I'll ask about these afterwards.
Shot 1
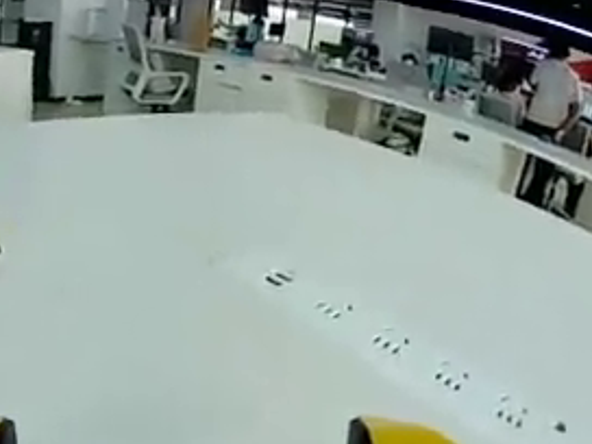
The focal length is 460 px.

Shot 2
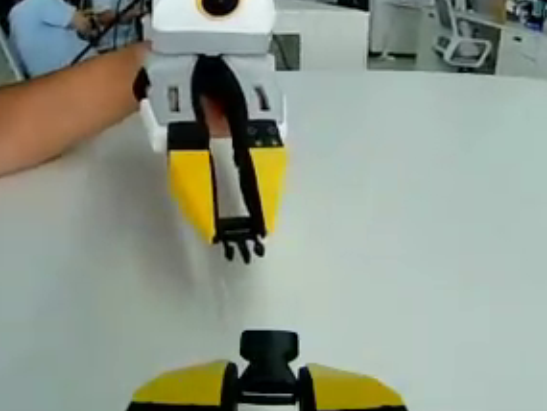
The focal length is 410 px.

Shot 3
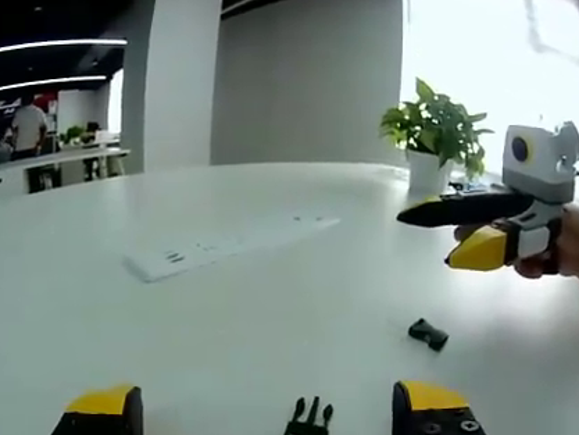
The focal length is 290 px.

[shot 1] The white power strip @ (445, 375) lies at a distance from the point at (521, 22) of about 517 cm.
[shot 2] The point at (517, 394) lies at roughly 15 cm from the camera.
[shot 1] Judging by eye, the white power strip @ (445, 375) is 24 cm from the camera.
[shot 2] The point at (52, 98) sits 32 cm from the camera.
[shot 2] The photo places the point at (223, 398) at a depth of 9 cm.
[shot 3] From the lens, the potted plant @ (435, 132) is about 74 cm away.
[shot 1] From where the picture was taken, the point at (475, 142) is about 197 cm away.
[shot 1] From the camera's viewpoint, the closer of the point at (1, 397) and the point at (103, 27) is the point at (1, 397).
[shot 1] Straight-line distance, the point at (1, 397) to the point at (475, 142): 209 cm.
